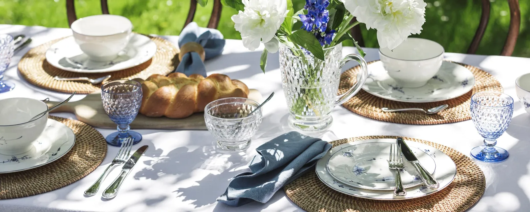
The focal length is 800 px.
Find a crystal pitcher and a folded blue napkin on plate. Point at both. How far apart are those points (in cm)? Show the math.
Crystal pitcher: at (315, 85), depth ≈ 168.5 cm
Folded blue napkin on plate: at (274, 167), depth ≈ 153.3 cm
Gap across the image ≈ 18.4 cm
Depth gap = 168.5 - 153.3 = 15.2 cm
Straight-line distance = √(gap across the image² + depth gap²) = √(18.4² + 15.2²) = 23.9 cm
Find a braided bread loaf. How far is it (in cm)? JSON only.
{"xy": [186, 94], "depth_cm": 176.8}
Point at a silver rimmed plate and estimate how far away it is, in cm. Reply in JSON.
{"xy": [412, 192], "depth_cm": 145.3}
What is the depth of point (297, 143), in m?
1.592
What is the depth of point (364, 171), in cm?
152.5
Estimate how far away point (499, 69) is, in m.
2.018
